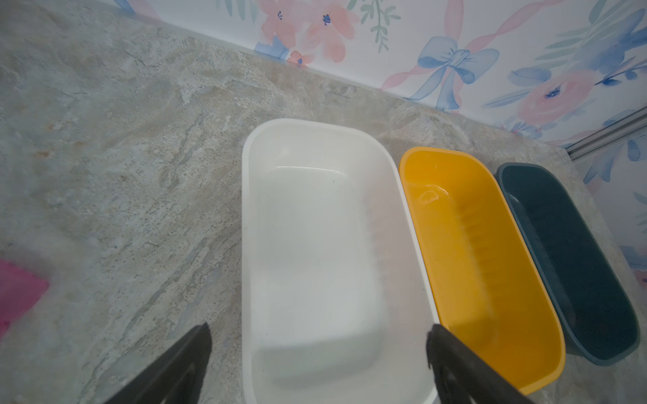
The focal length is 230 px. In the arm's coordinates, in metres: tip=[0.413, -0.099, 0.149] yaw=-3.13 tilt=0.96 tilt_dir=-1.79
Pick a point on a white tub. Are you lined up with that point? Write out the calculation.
White tub: pixel (340, 316)
Spot straight below the gripper: (270, 333)
Offset right in the image: about 0.069 m
Offset up in the image: about 0.013 m
Image right, in the arm's axes = (cos(yaw), sin(yaw)) = (cos(-3.13), sin(-3.13)) = (-1.000, -0.012)
Image up, in the arm's axes = (-sin(yaw), cos(yaw)) = (0.012, -1.000)
Move = offset right * image right + offset up * image up = 0.069 * (-1.000, -0.012) + 0.013 * (0.012, -1.000) = (-0.069, -0.014) m
New position = tip + move = (0.413, -0.099) + (-0.069, -0.014) = (0.344, -0.113) m
Length of the move = sqrt((-0.069)^2 + (-0.014)^2) = 0.070 m
Lined up (within 0.02 m)? 0.070 >= 0.02, so no
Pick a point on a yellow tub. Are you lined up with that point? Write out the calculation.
Yellow tub: pixel (490, 296)
Spot straight below the gripper: (270, 333)
Offset right in the image: about 0.287 m
Offset up in the image: about 0.036 m
Image right, in the arm's axes = (cos(yaw), sin(yaw)) = (cos(-3.13), sin(-3.13)) = (-1.000, -0.012)
Image up, in the arm's axes = (-sin(yaw), cos(yaw)) = (0.012, -1.000)
Move = offset right * image right + offset up * image up = 0.287 * (-1.000, -0.012) + 0.036 * (0.012, -1.000) = (-0.287, -0.039) m
New position = tip + move = (0.413, -0.099) + (-0.287, -0.039) = (0.126, -0.138) m
Length of the move = sqrt((-0.287)^2 + (-0.039)^2) = 0.290 m
Lined up (within 0.02 m)? 0.290 >= 0.02, so no
